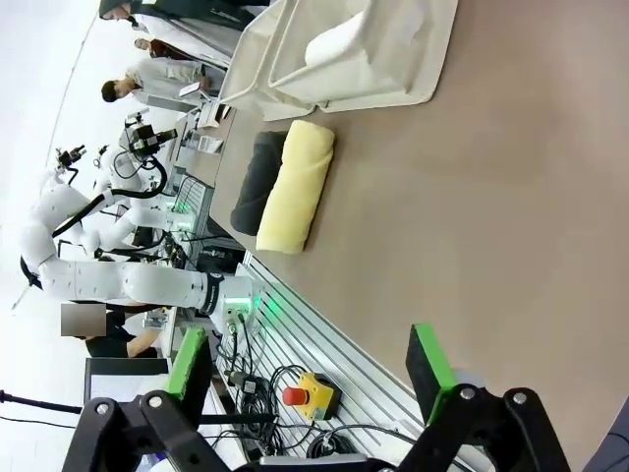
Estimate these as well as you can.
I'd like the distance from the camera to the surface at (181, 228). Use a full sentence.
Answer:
Looking through the camera, the surface at (181, 228) is about 82.9 inches away.
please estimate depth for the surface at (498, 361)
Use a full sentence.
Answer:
The picture puts the surface at (498, 361) at a depth of 11.0 inches.
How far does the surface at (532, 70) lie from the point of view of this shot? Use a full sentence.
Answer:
The camera is separated from the surface at (532, 70) by 11.3 inches.
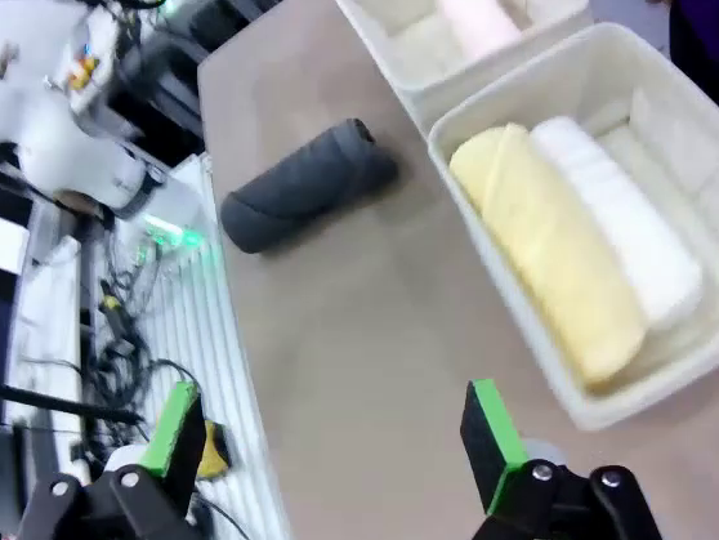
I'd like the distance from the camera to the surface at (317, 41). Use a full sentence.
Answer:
Looking through the camera, the surface at (317, 41) is about 27.9 inches away.
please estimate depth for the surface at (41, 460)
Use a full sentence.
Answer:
The picture puts the surface at (41, 460) at a depth of 34.6 inches.
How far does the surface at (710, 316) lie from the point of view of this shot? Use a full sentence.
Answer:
The camera is separated from the surface at (710, 316) by 12.9 inches.
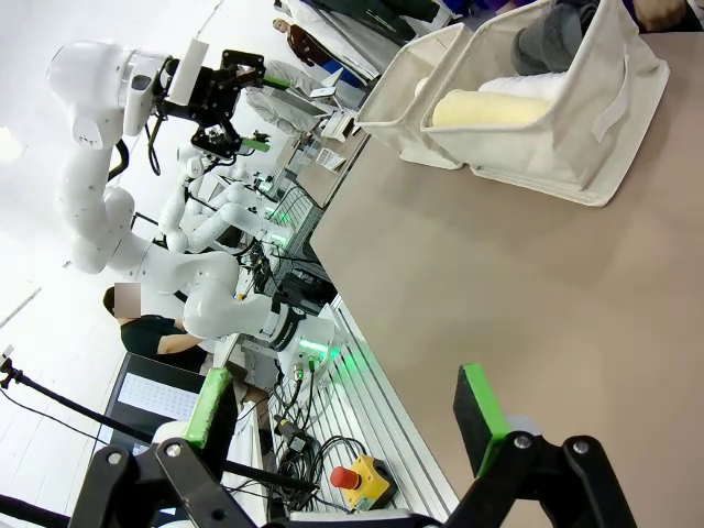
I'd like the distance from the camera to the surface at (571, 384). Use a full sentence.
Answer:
Looking through the camera, the surface at (571, 384) is about 12.1 inches away.
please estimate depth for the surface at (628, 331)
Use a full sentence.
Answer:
The picture puts the surface at (628, 331) at a depth of 11.0 inches.
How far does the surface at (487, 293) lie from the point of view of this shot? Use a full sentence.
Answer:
The camera is separated from the surface at (487, 293) by 17.9 inches.
